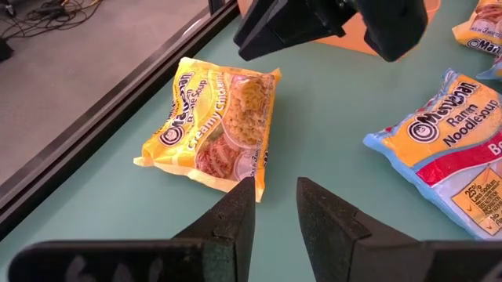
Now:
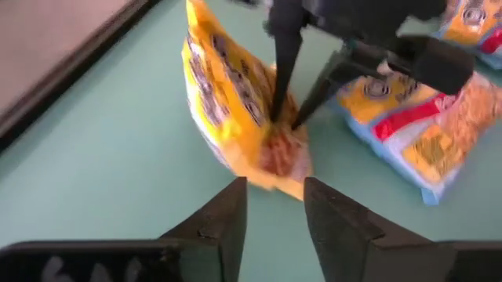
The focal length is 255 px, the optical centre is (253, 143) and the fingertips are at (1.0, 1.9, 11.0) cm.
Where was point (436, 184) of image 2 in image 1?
[492, 234]
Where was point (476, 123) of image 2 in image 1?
out of view
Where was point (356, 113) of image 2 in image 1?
[400, 153]
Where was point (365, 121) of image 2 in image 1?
[410, 162]
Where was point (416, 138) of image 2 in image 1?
[469, 184]
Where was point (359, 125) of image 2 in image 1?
[404, 166]
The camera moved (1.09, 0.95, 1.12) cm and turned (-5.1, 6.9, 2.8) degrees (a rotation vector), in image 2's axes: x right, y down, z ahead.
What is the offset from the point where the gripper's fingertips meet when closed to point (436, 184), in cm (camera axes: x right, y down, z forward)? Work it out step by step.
Same point in image 1: (492, 234)
Lens distortion: small
With the camera's turn undone = (492, 234) rotated by (5.1, -6.9, -2.8) degrees = (438, 192)
Disparity in y = 192 - 184 = 8 px, too small to triangulate
Depth ≈ 19.5 cm
Right of the camera ≈ 14.2 cm
Down from the camera ≈ 3.2 cm
From the fingertips = (right, down, depth) - fingertips = (14.2, 3.2, 19.5) - (1.0, 1.9, 11.0) = (13.2, 1.3, 8.5) cm
If I closed now, would that point be between the fingertips? no
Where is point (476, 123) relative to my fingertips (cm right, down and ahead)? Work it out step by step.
Same point in image 1: out of view, so can't triangulate
Depth ≈ 21.0 cm
Right of the camera ≈ 18.6 cm
Down from the camera ≈ -1.7 cm
From the fingertips = (right, down, depth) - fingertips = (18.6, -1.7, 21.0) - (1.0, 1.9, 11.0) = (17.6, -3.6, 10.0) cm
If I closed now, would that point be between the fingertips? no
